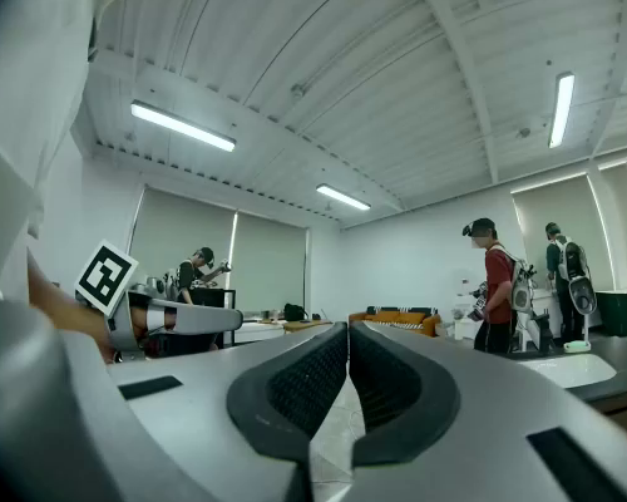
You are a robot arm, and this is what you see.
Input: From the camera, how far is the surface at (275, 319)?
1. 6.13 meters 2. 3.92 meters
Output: 2
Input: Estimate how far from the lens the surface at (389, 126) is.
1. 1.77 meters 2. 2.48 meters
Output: 1
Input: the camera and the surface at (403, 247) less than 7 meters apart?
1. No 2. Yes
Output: 2
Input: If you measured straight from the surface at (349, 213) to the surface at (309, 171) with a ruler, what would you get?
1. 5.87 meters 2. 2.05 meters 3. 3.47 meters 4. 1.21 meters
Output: 2
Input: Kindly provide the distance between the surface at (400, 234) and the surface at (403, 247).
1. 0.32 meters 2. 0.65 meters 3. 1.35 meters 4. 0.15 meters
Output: 1
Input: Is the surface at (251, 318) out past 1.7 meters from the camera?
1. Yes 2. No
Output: 1
